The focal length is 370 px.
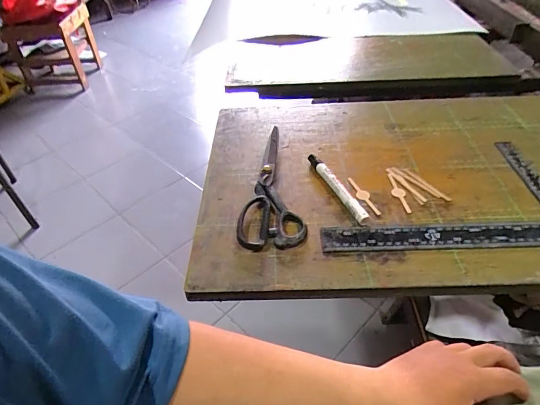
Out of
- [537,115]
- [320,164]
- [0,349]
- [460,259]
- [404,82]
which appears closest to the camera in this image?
[0,349]

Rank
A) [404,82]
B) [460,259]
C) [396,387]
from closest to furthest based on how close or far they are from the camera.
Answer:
[396,387], [460,259], [404,82]

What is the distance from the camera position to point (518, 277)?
393 millimetres

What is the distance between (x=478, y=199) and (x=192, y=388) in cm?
41.4

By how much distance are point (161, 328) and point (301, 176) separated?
12.77 inches

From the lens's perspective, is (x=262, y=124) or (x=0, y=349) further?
(x=262, y=124)

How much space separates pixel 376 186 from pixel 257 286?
0.22m

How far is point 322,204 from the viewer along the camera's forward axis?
49.2 cm

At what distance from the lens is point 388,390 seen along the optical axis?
270mm

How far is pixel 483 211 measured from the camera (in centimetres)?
46.9

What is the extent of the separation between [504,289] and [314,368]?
0.24 meters

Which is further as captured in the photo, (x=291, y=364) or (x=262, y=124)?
(x=262, y=124)

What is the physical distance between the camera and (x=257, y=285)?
0.40m

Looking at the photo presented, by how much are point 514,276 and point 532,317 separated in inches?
37.62

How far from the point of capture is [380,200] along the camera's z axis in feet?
1.62

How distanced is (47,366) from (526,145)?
65.9 cm

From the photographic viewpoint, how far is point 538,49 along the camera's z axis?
2.779 feet

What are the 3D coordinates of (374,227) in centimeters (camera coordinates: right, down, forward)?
(12.7, 3.0, 45.5)

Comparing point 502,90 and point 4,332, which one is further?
point 502,90

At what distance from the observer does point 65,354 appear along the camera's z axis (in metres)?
0.22

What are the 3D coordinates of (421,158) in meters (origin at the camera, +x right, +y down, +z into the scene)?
(0.227, -0.066, 0.559)

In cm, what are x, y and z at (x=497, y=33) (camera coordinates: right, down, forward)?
(65.9, -48.9, 108.1)

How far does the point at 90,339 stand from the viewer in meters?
0.24
